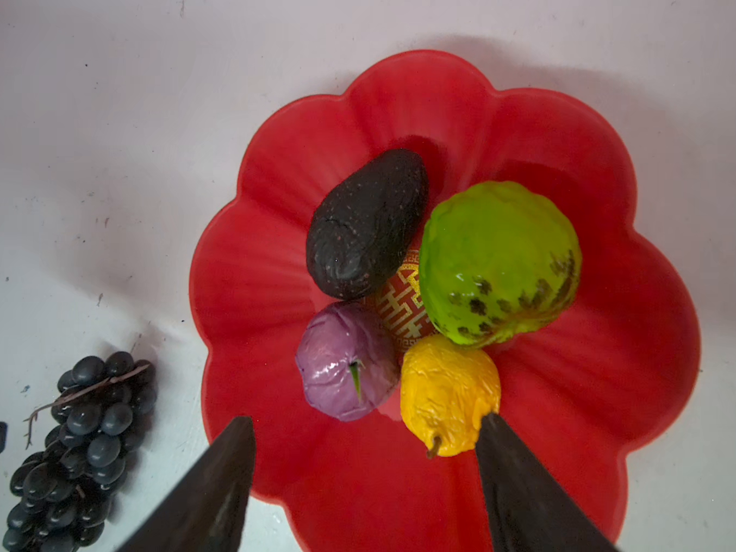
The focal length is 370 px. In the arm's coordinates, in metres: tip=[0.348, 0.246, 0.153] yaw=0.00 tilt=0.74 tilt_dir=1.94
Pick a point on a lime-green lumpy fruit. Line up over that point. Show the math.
Lime-green lumpy fruit: pixel (497, 264)
Where the gripper would land: (421, 376)
Gap right in the picture ~ 0.038 m
Gap up in the picture ~ 0.047 m
Picture right, in the arm's axes = (cos(yaw), sin(yaw)) = (cos(0.00), sin(0.00)) = (1.000, 0.000)
Picture up, in the arm's axes = (-sin(yaw), cos(yaw)) = (0.000, 1.000)
Move = gap right * picture right + gap up * picture up = 0.038 * (1.000, 0.000) + 0.047 * (0.000, 1.000) = (0.038, 0.047) m
Target = tip + move = (0.348, 0.246) + (0.038, 0.047) = (0.386, 0.293) m
Length of the move = sqrt(0.038**2 + 0.047**2) = 0.060 m
Lined up before moving (within 0.02 m)? 0.060 >= 0.02, so no
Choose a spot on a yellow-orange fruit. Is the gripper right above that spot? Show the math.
Yellow-orange fruit: pixel (447, 392)
Where the gripper would land: (421, 376)
Gap right in the picture ~ 0.012 m
Gap up in the picture ~ -0.006 m
Picture right, in the arm's axes = (cos(yaw), sin(yaw)) = (cos(0.00), sin(0.00)) = (1.000, 0.000)
Picture up, in the arm's axes = (-sin(yaw), cos(yaw)) = (0.000, 1.000)
Move = gap right * picture right + gap up * picture up = 0.012 * (1.000, 0.000) + (-0.006) * (0.000, 1.000) = (0.012, -0.006) m
Target = tip + move = (0.348, 0.246) + (0.012, -0.006) = (0.360, 0.240) m
Length of the move = sqrt(0.012**2 + (-0.006)**2) = 0.013 m
Lined up (within 0.02 m)? 0.013 < 0.02, so yes
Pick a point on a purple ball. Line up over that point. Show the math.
Purple ball: pixel (345, 371)
Where the gripper would land: (421, 376)
Gap right in the picture ~ -0.038 m
Gap up in the picture ~ 0.002 m
Picture right, in the arm's axes = (cos(yaw), sin(yaw)) = (cos(0.00), sin(0.00)) = (1.000, 0.000)
Picture up, in the arm's axes = (-sin(yaw), cos(yaw)) = (0.000, 1.000)
Move = gap right * picture right + gap up * picture up = -0.038 * (1.000, 0.000) + 0.002 * (0.000, 1.000) = (-0.038, 0.002) m
Target = tip + move = (0.348, 0.246) + (-0.038, 0.002) = (0.310, 0.248) m
Length of the move = sqrt((-0.038)**2 + 0.002**2) = 0.038 m
Lined up before moving (within 0.02 m)? 0.038 >= 0.02, so no
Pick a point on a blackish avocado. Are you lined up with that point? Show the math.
Blackish avocado: pixel (368, 224)
Where the gripper would land: (421, 376)
Gap right in the picture ~ -0.024 m
Gap up in the picture ~ 0.072 m
Picture right, in the arm's axes = (cos(yaw), sin(yaw)) = (cos(0.00), sin(0.00)) = (1.000, 0.000)
Picture up, in the arm's axes = (-sin(yaw), cos(yaw)) = (0.000, 1.000)
Move = gap right * picture right + gap up * picture up = -0.024 * (1.000, 0.000) + 0.072 * (0.000, 1.000) = (-0.024, 0.072) m
Target = tip + move = (0.348, 0.246) + (-0.024, 0.072) = (0.324, 0.318) m
Length of the move = sqrt((-0.024)**2 + 0.072**2) = 0.076 m
Lined up (within 0.02 m)? 0.076 >= 0.02, so no
